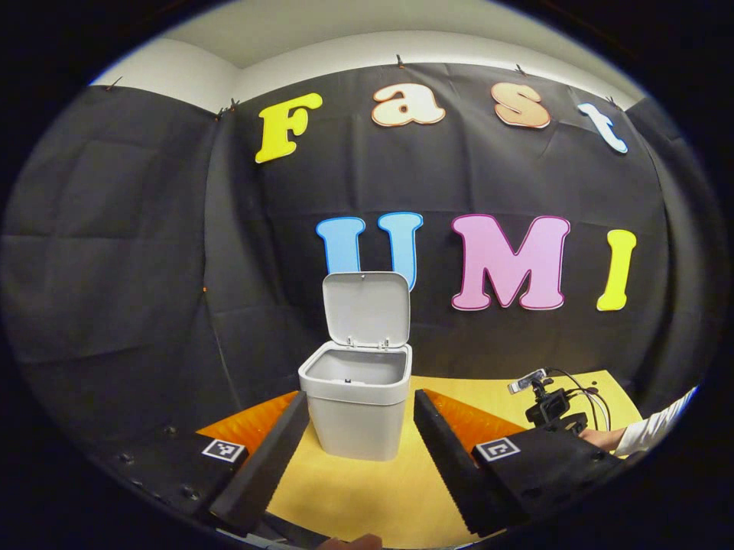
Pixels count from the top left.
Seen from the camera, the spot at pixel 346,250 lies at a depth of 74.7 centimetres.
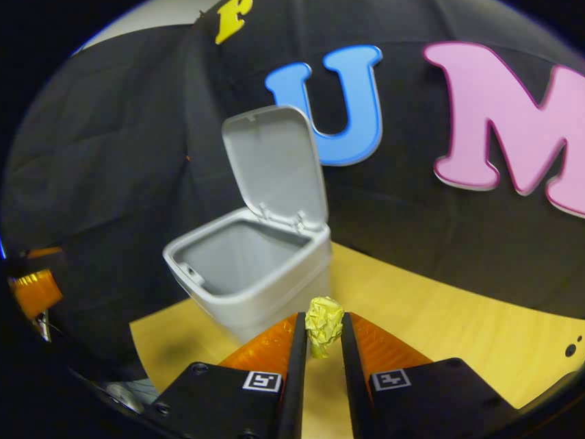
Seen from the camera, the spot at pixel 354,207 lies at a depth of 55.4 centimetres.
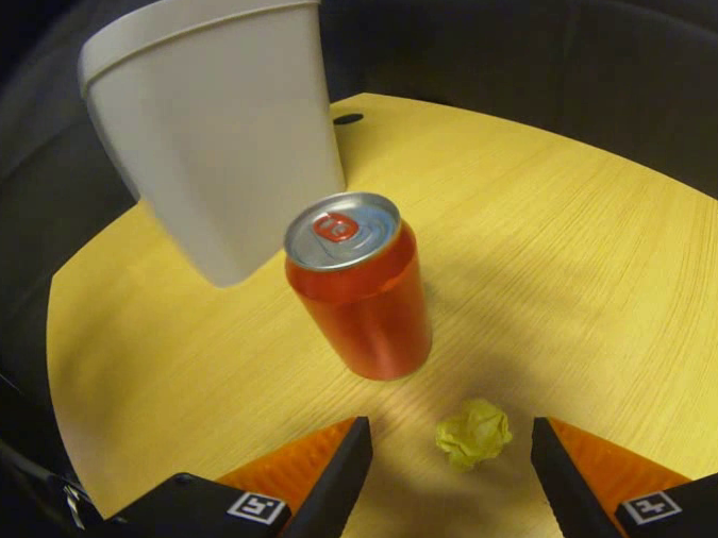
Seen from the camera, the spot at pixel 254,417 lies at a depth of 21.6 centimetres.
